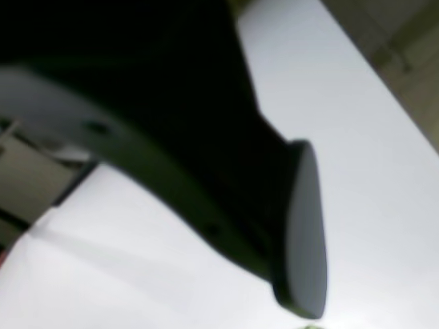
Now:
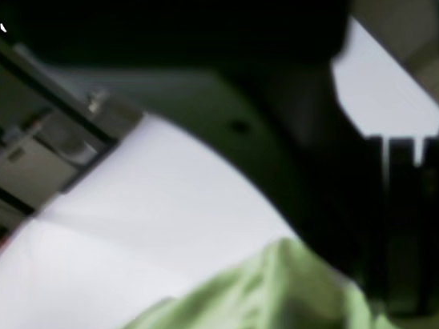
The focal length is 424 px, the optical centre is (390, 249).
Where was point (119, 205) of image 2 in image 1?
[118, 230]
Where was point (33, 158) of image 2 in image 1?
[15, 157]
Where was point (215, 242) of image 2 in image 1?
[230, 292]
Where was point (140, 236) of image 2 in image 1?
[147, 273]
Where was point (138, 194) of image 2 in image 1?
[138, 221]
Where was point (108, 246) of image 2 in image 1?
[114, 281]
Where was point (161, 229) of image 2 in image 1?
[168, 267]
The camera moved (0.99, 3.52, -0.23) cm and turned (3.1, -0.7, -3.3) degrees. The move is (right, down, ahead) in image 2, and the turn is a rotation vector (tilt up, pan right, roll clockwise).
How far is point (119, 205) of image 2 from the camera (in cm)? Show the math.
In image 1: (118, 230)
Lens distortion: too large to triangulate
Depth ≈ 45.5 cm
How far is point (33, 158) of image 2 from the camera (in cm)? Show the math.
In image 1: (15, 157)
Lens distortion: too large to triangulate
Depth ≈ 329.8 cm
